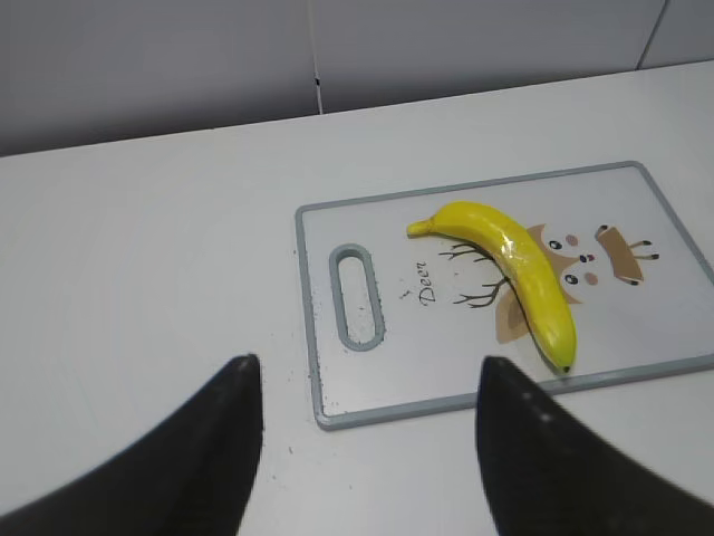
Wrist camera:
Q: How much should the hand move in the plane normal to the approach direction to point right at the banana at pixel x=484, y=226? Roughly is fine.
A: 11 cm to the right; 8 cm down.
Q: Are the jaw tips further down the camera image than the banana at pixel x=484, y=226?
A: Yes.
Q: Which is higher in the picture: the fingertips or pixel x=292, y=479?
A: The fingertips.
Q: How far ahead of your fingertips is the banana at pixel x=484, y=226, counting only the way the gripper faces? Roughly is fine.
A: 37 cm.
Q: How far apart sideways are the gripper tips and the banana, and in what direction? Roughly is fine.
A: 11 cm to the right.
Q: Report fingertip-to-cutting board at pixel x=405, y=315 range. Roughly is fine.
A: 36 cm.
